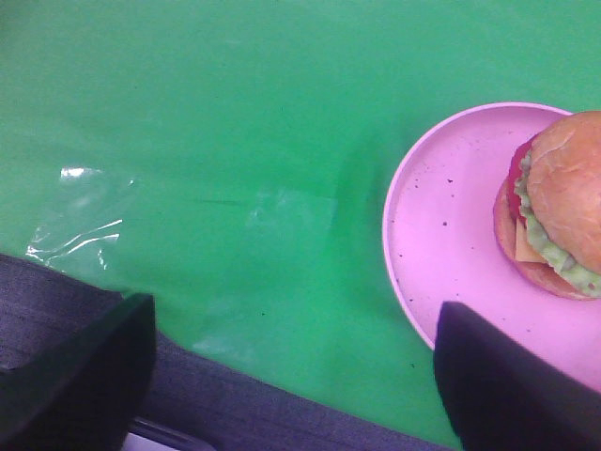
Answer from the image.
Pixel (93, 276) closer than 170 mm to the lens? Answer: Nope.
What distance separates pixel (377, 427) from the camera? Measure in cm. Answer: 31.8
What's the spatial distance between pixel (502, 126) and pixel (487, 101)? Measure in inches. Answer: 1.1
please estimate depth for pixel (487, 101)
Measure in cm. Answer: 38.8
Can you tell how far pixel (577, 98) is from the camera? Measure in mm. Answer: 391
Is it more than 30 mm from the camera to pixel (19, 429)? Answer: Yep.
